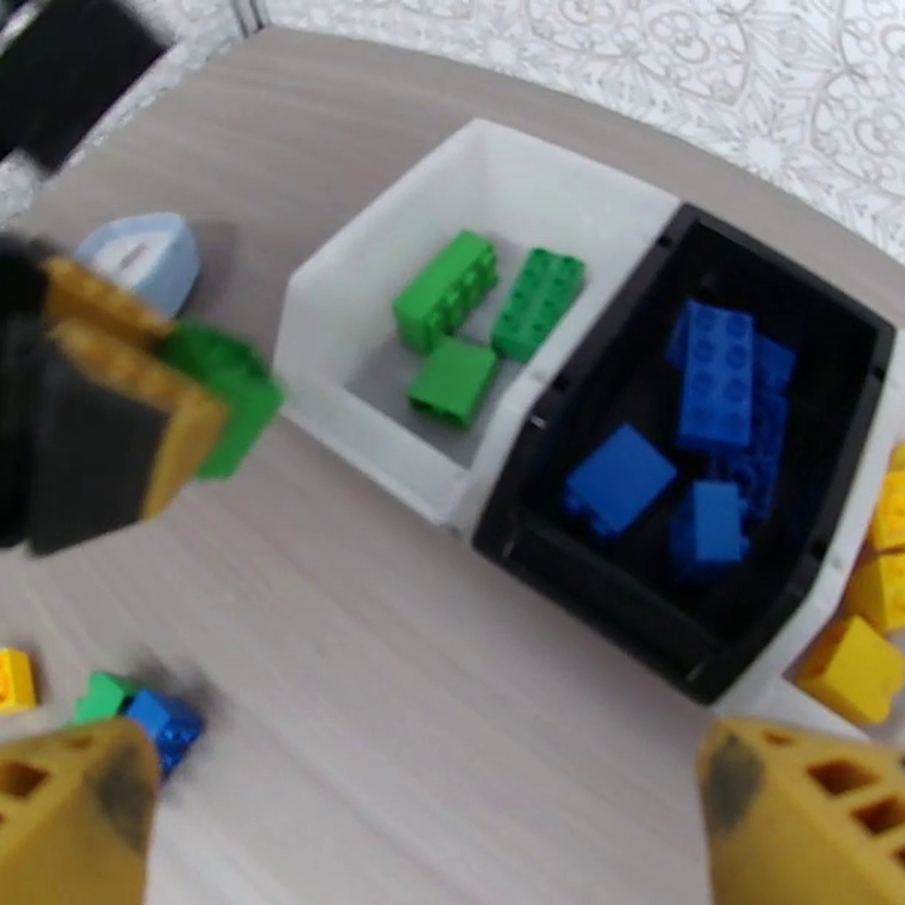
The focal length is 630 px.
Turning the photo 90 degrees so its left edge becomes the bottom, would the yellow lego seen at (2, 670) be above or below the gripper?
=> below
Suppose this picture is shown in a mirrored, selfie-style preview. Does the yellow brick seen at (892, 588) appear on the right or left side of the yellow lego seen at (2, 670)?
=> left
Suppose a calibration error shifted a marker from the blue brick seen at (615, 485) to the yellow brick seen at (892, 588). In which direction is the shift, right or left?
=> right
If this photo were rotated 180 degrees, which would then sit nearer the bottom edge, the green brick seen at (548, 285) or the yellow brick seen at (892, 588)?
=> the green brick
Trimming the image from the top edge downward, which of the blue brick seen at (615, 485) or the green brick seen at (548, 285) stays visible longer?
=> the blue brick
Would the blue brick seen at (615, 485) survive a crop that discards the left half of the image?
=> yes
